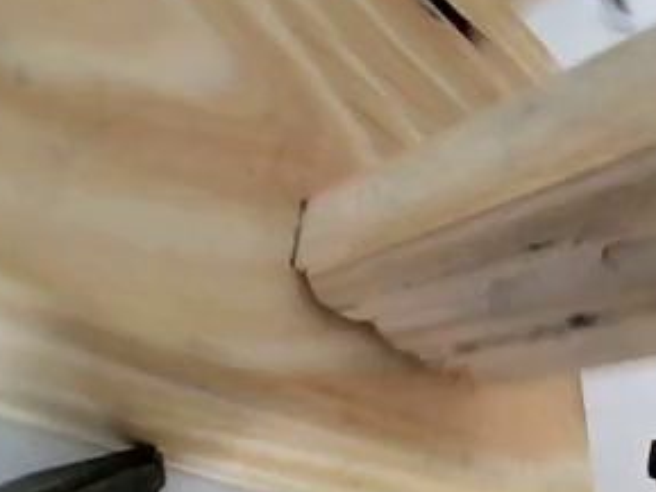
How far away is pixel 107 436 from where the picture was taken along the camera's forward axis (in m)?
0.091

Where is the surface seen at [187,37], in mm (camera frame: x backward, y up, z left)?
(-117, 30, 20)

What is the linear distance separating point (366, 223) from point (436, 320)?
0.017 metres

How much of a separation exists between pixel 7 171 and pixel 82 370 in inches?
0.93

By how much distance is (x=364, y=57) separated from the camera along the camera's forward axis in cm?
15.3

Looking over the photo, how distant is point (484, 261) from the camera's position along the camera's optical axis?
8.6 centimetres

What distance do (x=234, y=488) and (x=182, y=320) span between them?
0.095 ft

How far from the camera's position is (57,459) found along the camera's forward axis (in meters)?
0.087

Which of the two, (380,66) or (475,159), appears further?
(380,66)

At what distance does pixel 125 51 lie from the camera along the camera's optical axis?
0.107 m

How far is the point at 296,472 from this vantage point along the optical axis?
9.9 centimetres

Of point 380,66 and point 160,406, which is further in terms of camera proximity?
point 380,66

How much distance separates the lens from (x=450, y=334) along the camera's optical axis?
100 mm

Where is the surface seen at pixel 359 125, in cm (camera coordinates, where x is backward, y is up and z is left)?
(-13.6, 2.2, -0.6)

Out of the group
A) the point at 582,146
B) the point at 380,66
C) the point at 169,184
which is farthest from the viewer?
the point at 380,66

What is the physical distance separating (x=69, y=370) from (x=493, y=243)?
5.2cm

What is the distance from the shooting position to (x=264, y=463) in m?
0.097

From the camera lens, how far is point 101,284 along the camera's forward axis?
8.6 cm

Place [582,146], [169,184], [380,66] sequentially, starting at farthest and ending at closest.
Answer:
1. [380,66]
2. [169,184]
3. [582,146]

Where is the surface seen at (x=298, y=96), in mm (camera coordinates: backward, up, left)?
(-127, 25, 4)

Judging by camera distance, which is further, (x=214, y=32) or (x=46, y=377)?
(x=214, y=32)
